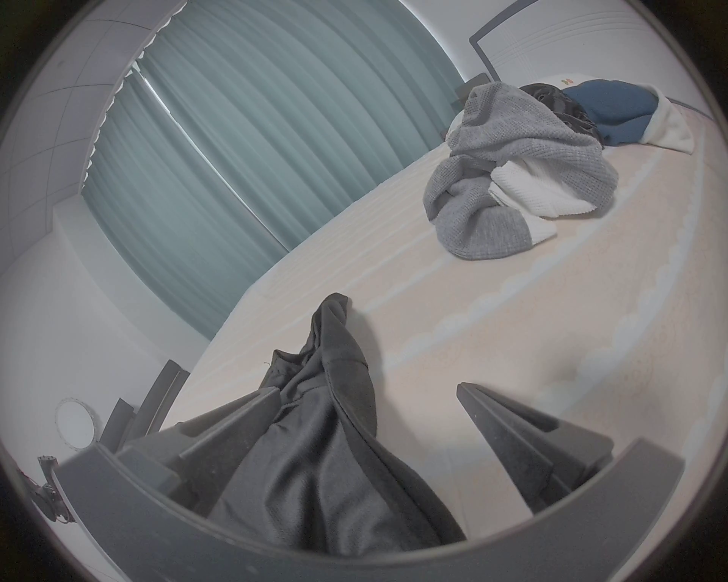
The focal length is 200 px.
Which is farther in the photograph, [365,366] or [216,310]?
[216,310]

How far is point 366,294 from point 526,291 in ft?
0.541

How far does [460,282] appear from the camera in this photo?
0.509 feet

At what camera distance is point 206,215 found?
1195 mm

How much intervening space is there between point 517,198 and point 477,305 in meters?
0.120

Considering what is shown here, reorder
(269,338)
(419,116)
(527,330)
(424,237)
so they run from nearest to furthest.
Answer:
(527,330)
(424,237)
(269,338)
(419,116)

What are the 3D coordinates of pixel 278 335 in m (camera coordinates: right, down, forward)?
(-0.146, 0.075, 0.316)

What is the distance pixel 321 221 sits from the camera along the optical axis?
1315mm

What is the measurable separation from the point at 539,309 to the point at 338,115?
1395 millimetres

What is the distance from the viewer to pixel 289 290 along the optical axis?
1.572ft

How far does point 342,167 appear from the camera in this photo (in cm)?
112.3

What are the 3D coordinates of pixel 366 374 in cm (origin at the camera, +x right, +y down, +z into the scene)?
(0.3, 6.0, 13.6)

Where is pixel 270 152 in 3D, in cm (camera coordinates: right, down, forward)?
(-59.7, -89.3, 102.6)

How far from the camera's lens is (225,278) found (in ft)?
4.955

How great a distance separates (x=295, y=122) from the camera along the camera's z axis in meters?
0.940

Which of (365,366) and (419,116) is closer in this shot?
(365,366)

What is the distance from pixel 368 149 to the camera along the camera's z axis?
1068 mm

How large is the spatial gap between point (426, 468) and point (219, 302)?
6.999 ft

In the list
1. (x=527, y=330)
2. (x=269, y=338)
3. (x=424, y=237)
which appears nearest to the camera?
(x=527, y=330)

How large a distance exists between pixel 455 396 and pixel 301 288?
1.219 feet

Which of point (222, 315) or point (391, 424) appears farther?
point (222, 315)

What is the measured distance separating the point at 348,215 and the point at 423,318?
0.693m

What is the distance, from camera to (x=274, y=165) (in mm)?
1077
